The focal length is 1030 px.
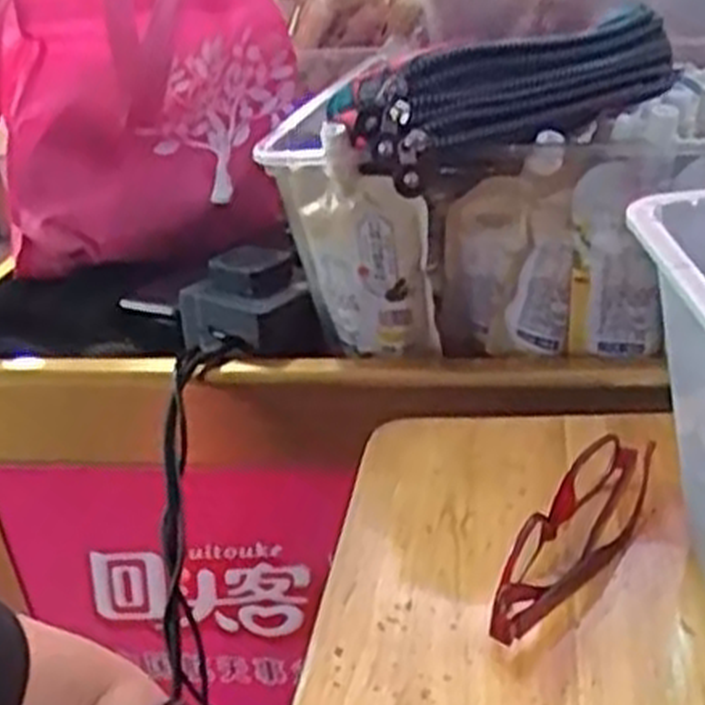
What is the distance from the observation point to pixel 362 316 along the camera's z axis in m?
0.611

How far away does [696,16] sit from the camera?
77.4 centimetres

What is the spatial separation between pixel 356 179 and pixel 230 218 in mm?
249

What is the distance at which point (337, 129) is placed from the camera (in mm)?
563

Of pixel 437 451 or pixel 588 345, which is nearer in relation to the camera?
pixel 437 451

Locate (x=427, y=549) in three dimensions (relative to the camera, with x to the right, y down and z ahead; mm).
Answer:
(33, 87, 445)

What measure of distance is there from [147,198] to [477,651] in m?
0.512

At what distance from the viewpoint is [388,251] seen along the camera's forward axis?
586mm

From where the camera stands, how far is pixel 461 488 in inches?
18.75

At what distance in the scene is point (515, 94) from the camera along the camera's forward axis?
0.540 metres

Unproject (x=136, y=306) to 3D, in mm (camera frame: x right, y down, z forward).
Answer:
(-146, -30, 719)

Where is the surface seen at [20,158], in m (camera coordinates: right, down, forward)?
(-0.243, -0.141, 0.792)

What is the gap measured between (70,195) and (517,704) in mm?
557

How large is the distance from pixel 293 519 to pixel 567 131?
0.303m

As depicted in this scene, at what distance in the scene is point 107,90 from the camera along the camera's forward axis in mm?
783

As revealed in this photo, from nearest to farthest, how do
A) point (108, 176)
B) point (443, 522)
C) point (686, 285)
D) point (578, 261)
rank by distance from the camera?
point (686, 285), point (443, 522), point (578, 261), point (108, 176)

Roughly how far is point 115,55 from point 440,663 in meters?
0.549

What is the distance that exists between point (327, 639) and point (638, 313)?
0.887 feet

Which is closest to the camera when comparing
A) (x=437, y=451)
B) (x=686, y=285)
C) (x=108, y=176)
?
(x=686, y=285)

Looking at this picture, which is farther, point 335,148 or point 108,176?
point 108,176

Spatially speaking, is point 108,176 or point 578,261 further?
point 108,176

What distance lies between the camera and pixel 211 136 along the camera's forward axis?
807mm

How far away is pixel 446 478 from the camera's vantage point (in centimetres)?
48.5
